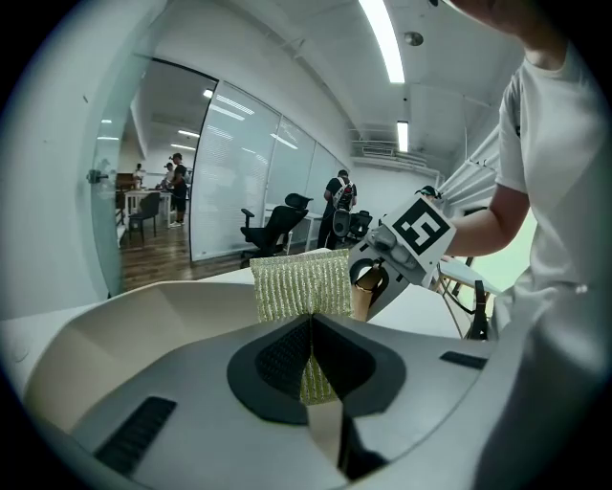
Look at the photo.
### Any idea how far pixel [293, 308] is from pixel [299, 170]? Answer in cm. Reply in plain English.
The 3D distance between pixel [293, 308] and pixel [299, 170] comes to 306.1 cm.

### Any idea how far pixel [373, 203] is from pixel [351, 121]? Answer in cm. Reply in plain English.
The 3D distance between pixel [373, 203] and pixel [351, 121] comes to 257.5 cm.

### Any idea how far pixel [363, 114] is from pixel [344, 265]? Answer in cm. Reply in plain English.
The 3D distance between pixel [363, 114] and pixel [344, 265] comes to 425.8 cm.

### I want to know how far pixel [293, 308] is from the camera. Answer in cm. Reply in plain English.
Relative to the camera, pixel [293, 308] sits at a depth of 10.9 cm.

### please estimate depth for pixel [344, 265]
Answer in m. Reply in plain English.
The estimated depth of pixel [344, 265] from the camera is 0.123 m.

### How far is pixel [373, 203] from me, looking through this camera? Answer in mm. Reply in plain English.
Pixel [373, 203] appears at a camera distance of 4464 mm.

